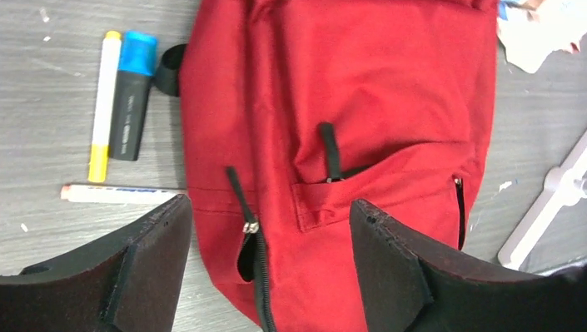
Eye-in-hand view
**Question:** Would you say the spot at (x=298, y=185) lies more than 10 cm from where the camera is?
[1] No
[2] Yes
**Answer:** 2

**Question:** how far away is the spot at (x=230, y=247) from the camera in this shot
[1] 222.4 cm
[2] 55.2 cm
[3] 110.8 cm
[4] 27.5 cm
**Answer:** 4

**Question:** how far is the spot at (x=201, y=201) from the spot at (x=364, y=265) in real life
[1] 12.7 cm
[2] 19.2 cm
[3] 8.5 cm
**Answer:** 2

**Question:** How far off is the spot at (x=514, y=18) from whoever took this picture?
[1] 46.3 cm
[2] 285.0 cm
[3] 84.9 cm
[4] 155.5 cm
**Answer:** 1

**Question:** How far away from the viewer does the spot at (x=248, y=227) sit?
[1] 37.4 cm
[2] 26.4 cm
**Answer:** 2

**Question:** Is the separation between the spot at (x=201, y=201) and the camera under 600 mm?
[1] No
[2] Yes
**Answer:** 2

